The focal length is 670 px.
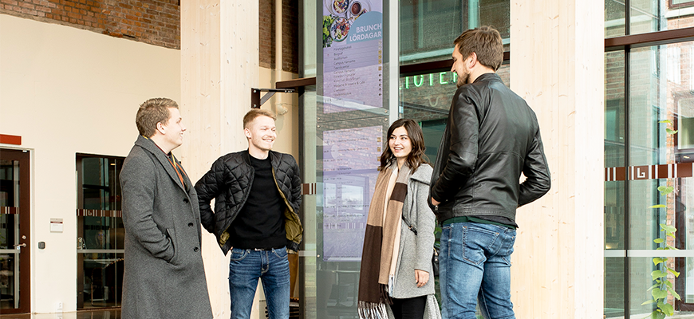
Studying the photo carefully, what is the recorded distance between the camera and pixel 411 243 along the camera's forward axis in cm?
382

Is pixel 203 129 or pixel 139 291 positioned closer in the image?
pixel 139 291

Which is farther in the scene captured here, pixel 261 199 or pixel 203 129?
pixel 203 129

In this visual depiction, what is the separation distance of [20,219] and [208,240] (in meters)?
5.69

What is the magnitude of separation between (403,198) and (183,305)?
1350mm

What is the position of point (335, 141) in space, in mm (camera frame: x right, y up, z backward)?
(-96, 149, -5574)

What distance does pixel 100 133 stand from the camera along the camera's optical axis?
10680 millimetres

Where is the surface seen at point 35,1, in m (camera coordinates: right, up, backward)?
(-4.59, 2.33, -9.90)

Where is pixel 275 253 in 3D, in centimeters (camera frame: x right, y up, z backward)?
(-42, -56, -399)

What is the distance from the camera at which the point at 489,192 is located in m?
2.75

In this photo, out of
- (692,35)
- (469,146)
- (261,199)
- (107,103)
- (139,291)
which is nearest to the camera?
(469,146)

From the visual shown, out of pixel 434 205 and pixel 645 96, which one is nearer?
pixel 434 205

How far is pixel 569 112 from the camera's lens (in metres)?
4.27

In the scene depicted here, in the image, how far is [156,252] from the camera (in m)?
3.15

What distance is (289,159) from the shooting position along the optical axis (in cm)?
414

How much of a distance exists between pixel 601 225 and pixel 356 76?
2.19 m

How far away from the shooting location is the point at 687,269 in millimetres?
5082

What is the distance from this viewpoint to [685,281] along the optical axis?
5.07 meters

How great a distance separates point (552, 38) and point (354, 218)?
209 centimetres

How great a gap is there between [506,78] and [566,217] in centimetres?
153

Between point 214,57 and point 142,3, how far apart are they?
20.1ft

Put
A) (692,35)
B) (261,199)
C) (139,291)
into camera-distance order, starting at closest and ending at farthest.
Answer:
(139,291), (261,199), (692,35)

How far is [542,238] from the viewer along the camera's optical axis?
4.30 m
